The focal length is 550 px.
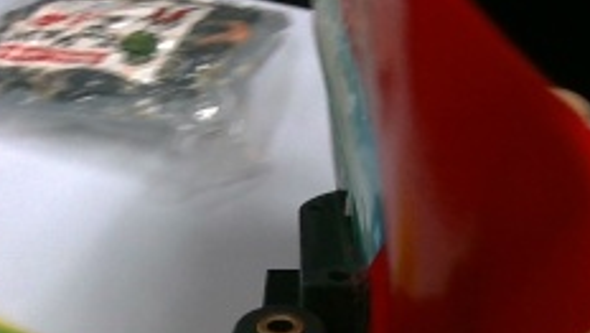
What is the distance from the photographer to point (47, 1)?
416 mm

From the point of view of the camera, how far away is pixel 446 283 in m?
0.063

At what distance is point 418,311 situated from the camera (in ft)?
0.220

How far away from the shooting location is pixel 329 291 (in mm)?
83

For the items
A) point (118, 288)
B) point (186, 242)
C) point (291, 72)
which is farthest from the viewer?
point (291, 72)

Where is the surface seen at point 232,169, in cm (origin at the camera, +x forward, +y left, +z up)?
(31.7, 3.5, -0.2)

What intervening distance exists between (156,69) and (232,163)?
2.70 inches

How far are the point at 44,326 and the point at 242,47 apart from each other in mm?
199

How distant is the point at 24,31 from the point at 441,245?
37.1 centimetres

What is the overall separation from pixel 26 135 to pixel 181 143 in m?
0.090

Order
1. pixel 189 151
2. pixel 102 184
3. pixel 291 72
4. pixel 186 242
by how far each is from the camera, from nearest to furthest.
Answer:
pixel 186 242
pixel 102 184
pixel 189 151
pixel 291 72

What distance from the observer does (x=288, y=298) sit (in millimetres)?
94

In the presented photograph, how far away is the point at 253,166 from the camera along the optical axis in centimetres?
32.0

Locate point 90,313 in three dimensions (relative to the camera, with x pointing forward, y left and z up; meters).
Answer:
(0.240, 0.091, -0.065)

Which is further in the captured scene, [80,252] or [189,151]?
[189,151]

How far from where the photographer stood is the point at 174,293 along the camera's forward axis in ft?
0.825

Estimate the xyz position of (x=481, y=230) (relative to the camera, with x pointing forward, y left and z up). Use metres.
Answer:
(0.058, -0.020, -0.007)

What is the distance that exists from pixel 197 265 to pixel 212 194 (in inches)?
1.94

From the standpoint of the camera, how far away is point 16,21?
382mm

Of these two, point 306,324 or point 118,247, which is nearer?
point 306,324

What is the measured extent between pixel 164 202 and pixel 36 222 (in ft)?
0.208

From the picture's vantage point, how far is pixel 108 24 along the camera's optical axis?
0.363 m

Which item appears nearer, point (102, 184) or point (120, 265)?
point (120, 265)
